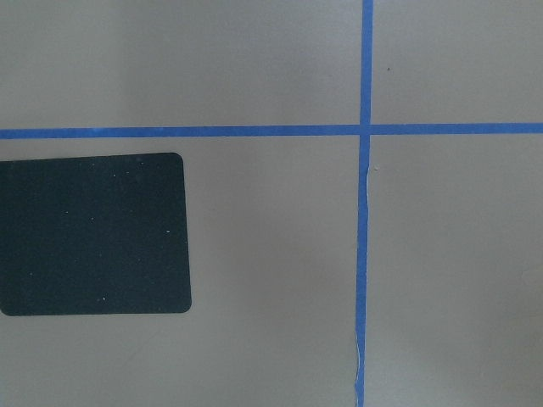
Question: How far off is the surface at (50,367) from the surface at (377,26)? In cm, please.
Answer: 48.8 cm

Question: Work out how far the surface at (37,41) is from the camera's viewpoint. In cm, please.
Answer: 39.1 cm

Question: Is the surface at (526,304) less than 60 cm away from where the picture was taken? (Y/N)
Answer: Y

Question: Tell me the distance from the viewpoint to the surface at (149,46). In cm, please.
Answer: 38.5 cm

